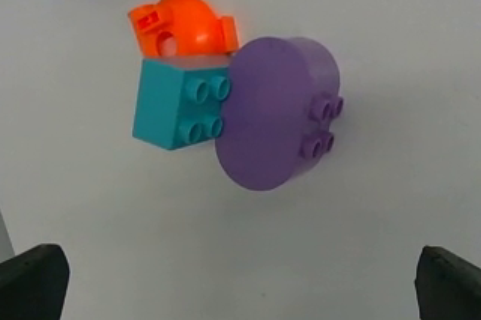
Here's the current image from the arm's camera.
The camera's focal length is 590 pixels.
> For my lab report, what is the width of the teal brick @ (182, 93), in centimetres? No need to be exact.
3 cm
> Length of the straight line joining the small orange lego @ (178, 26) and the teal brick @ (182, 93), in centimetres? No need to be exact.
7 cm
